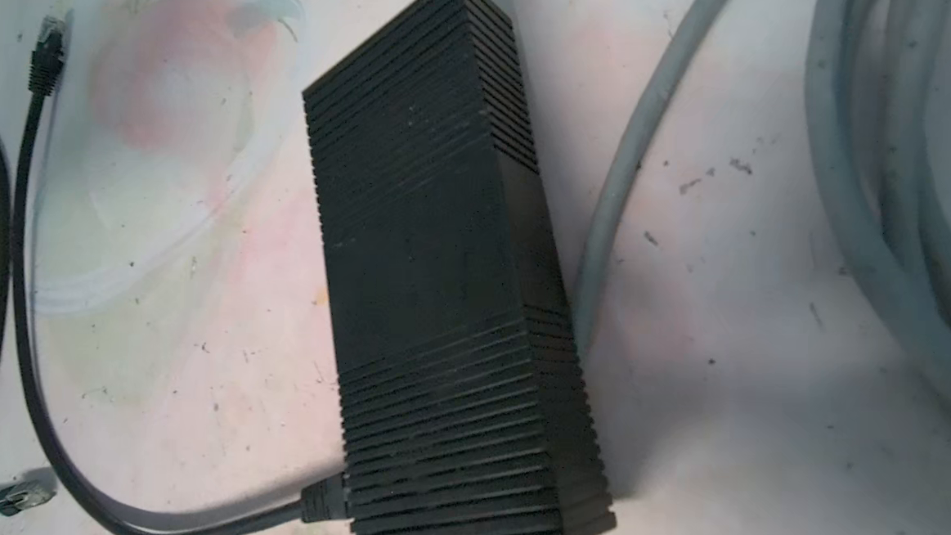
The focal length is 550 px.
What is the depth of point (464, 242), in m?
0.14
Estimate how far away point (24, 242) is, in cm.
34.6
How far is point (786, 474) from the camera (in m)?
0.13
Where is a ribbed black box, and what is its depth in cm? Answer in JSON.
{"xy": [476, 469], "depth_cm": 13.1}
